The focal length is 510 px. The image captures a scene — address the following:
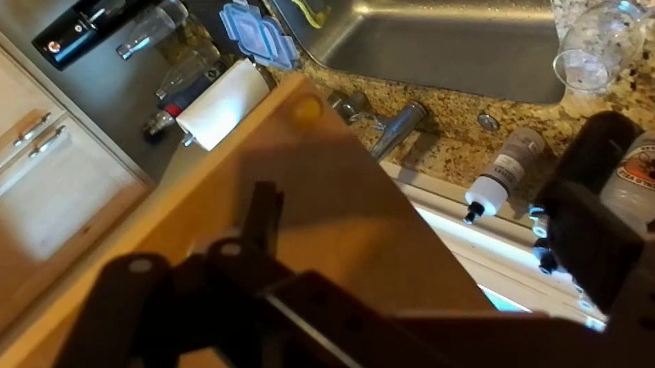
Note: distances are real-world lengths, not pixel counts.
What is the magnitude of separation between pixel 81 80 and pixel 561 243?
1.709 metres

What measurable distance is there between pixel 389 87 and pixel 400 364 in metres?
1.130

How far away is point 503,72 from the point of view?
3.216ft

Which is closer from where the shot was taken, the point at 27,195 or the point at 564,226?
the point at 564,226

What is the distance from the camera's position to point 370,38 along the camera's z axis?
1.322 m

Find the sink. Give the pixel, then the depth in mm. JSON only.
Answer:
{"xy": [443, 48], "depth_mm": 1130}

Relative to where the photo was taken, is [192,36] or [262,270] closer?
[262,270]

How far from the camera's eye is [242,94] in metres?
1.576

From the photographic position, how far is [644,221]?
0.697 metres

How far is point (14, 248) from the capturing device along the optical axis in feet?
4.599

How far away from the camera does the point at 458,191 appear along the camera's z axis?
105.2 cm

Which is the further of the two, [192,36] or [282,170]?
[192,36]

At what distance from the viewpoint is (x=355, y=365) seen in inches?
2.99

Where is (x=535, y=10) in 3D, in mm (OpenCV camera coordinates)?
(417, -349, 1009)

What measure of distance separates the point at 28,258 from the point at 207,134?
0.606 m

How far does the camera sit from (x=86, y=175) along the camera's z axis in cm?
149.2

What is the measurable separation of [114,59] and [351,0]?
0.825 m

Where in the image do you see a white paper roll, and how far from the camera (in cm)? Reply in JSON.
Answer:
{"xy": [228, 103], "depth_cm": 155.7}

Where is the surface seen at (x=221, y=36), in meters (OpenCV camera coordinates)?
(-0.323, -0.452, 1.525)

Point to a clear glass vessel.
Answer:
(602, 48)
